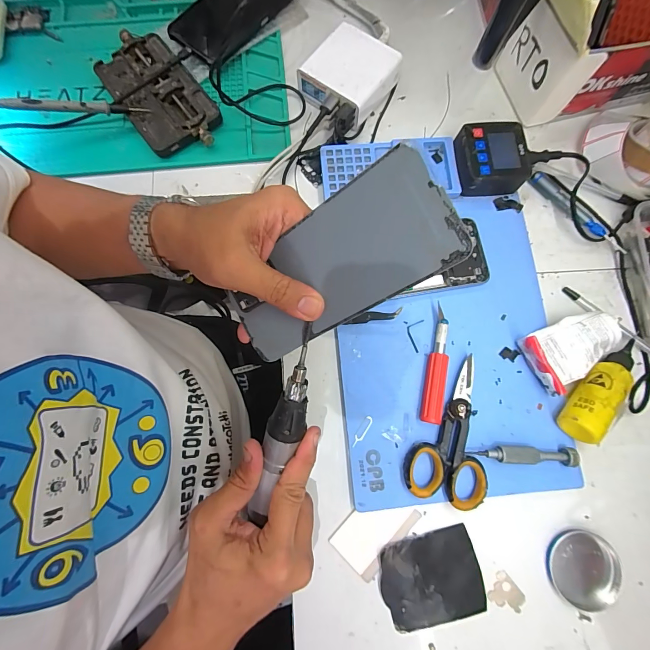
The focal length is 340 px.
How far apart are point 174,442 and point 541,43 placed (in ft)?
1.80

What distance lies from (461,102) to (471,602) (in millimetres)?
550

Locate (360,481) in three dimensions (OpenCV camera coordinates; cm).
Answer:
(3.3, 14.8, 32.1)

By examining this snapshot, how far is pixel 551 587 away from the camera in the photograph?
0.32m

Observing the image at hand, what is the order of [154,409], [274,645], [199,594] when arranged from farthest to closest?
[274,645] → [154,409] → [199,594]

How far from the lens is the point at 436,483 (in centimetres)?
31.2

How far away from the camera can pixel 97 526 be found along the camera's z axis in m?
0.25

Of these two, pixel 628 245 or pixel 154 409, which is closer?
pixel 154 409

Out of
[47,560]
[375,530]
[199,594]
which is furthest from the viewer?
[375,530]

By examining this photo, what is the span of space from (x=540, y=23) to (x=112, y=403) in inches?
21.94

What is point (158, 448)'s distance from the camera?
11.05 inches

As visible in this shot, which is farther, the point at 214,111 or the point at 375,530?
the point at 214,111

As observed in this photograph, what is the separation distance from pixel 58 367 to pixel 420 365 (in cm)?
29.9

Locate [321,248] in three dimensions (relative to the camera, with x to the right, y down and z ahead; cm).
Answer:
(-0.3, -5.1, 22.5)

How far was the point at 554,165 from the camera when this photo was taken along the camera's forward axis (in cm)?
39.7

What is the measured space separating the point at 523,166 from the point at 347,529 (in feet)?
1.36

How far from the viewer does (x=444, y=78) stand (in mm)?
441

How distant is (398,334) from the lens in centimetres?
35.3

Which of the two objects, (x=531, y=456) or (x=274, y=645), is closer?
(x=531, y=456)

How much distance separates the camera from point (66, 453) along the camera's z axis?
0.680 feet

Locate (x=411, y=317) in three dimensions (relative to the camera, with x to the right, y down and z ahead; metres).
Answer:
(0.090, -0.008, 0.356)

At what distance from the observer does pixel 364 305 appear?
22.3 cm

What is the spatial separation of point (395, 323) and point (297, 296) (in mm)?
157
